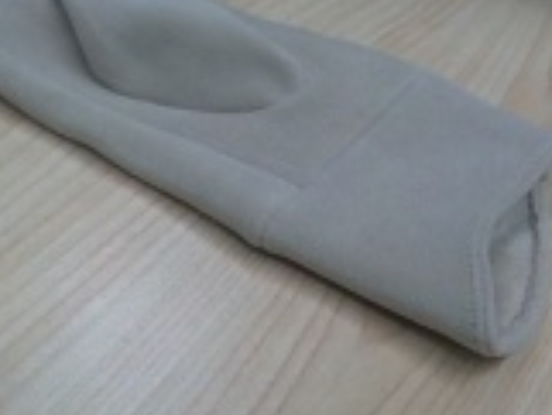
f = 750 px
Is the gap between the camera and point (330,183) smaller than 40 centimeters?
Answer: Yes
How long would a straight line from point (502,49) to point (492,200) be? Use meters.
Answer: Straight line: 0.09 meters.
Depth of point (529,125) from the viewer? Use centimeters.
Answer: Approximately 22 centimeters.
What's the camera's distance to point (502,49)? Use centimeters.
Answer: Estimated at 26 centimeters.
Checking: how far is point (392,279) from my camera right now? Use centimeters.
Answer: Around 17 centimeters.
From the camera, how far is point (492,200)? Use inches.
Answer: About 7 inches from the camera.
